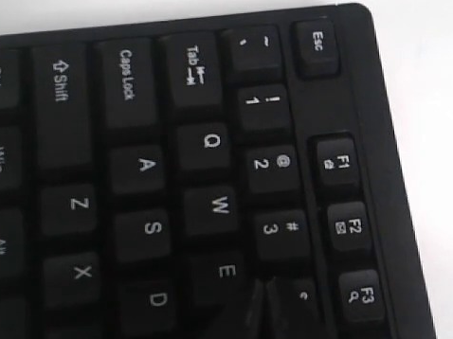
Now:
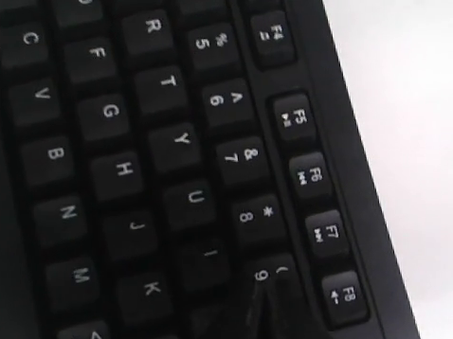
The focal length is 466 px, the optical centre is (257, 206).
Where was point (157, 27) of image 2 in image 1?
out of view
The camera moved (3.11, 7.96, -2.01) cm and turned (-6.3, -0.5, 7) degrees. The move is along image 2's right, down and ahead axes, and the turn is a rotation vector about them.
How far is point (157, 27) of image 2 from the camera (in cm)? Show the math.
Same point in image 1: out of view, so can't triangulate
Depth by eye ~ 14.6 cm
